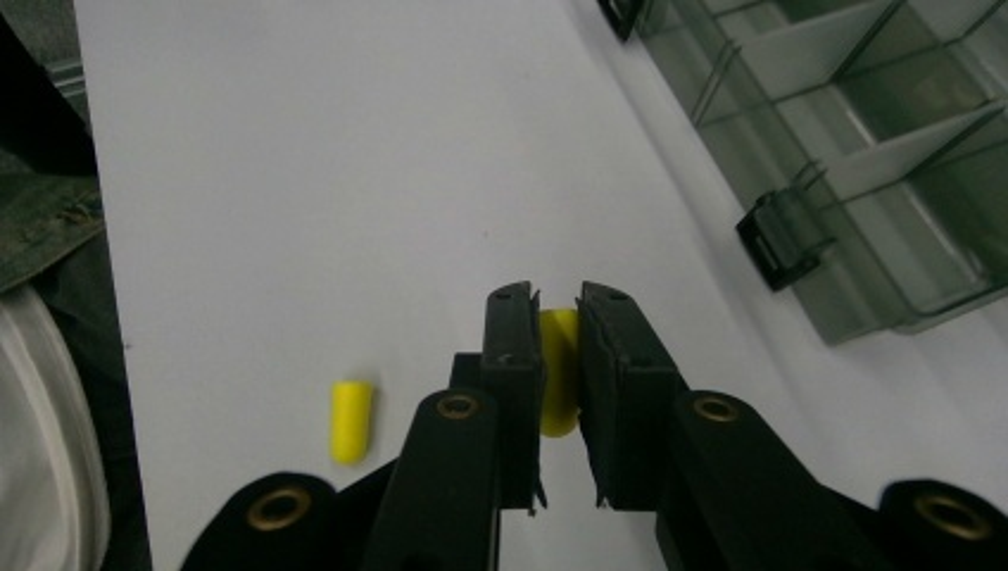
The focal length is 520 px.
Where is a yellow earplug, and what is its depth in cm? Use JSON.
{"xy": [559, 362], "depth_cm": 8.8}
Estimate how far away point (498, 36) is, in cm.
22.1
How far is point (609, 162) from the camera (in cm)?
19.8
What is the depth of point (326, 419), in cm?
16.8
